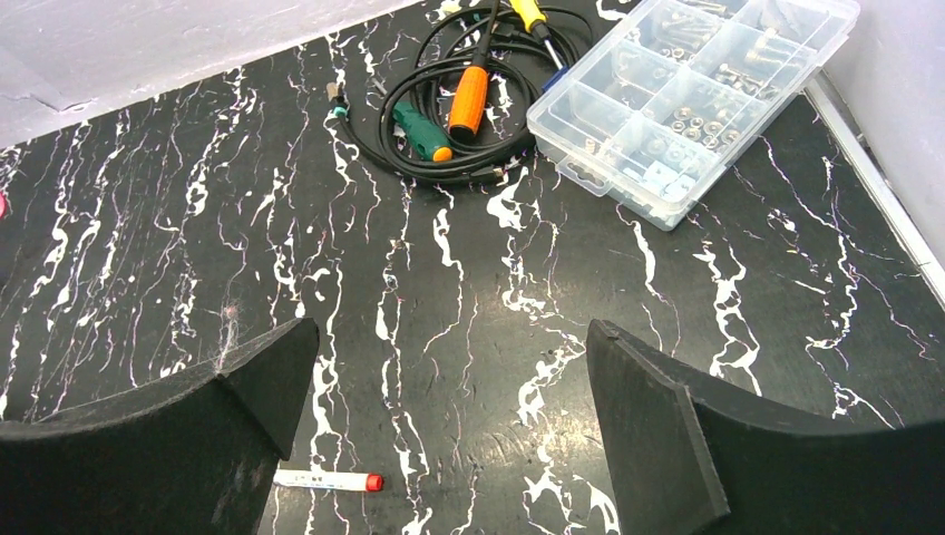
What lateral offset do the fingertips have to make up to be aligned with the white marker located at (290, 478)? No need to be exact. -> Left: 11 centimetres.
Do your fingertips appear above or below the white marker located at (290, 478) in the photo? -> Above.
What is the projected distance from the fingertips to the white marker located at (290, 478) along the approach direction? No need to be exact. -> 2 centimetres.
